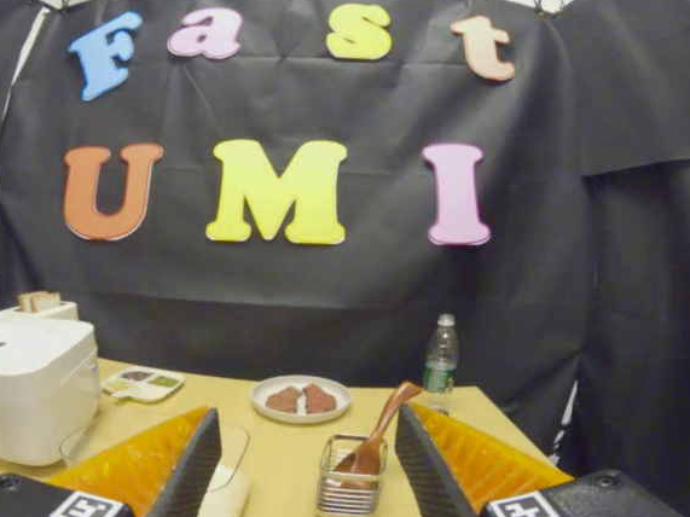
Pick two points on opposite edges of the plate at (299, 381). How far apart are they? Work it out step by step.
Real size ≈ 19.8 cm
Edges: (251, 399), (351, 399)
Size in pixels = 351 - 251 = 100 px
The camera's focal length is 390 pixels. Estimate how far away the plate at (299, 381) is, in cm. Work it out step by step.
Distance from the camera = focal length * real size / size in pixels = 390 * 19.8 / 100 = 77.2 cm
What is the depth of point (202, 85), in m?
0.975
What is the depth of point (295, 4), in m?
0.955
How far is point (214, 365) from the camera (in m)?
0.966
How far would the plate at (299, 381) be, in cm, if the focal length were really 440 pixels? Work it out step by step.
Distance from the camera = focal length * real size / size in pixels = 440 * 19.8 / 100 = 87.1 cm
